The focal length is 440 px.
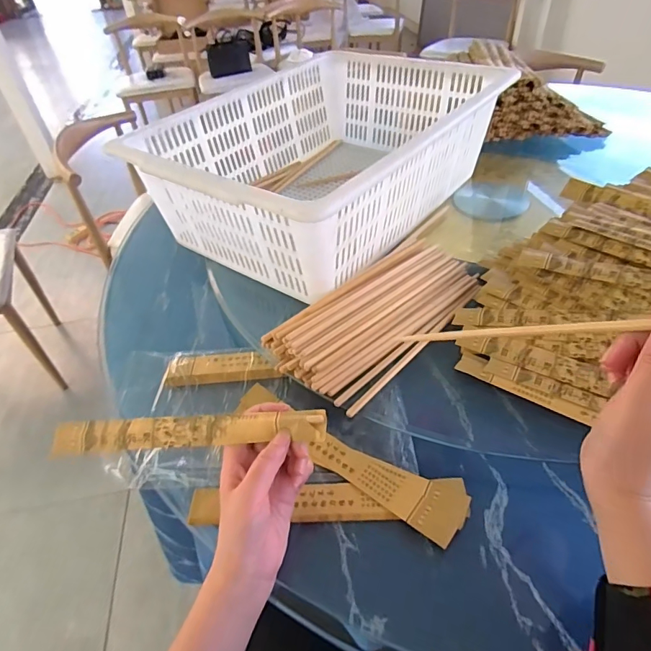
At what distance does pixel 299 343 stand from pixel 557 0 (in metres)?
2.118

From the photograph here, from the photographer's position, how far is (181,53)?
2.164 metres

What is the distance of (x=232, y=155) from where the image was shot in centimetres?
72.6

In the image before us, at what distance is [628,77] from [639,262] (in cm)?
179.7

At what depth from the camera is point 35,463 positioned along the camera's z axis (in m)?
1.210

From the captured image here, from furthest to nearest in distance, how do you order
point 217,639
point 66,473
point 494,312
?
point 66,473 → point 494,312 → point 217,639

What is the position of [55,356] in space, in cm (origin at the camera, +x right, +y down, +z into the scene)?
(-93.9, 10.9, 153.8)

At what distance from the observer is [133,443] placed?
0.404m

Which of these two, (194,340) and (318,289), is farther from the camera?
(194,340)

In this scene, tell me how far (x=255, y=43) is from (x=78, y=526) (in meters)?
2.121

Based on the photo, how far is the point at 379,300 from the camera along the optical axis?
519 millimetres

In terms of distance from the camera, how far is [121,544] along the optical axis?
1.087m

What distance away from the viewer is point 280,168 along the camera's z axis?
2.615 feet

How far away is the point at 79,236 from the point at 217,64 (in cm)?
98.5

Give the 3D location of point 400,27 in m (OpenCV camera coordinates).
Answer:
(0.385, -1.543, 2.283)

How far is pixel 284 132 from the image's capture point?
0.784m

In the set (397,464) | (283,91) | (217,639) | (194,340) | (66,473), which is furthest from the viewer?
(66,473)

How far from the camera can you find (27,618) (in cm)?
98.8

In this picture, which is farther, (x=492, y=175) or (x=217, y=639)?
(x=492, y=175)

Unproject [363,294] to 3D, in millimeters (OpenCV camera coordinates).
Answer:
(45, -36, 524)

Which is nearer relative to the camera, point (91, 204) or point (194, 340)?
point (194, 340)

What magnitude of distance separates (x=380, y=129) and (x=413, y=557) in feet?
2.347

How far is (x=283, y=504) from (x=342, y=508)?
0.059 m
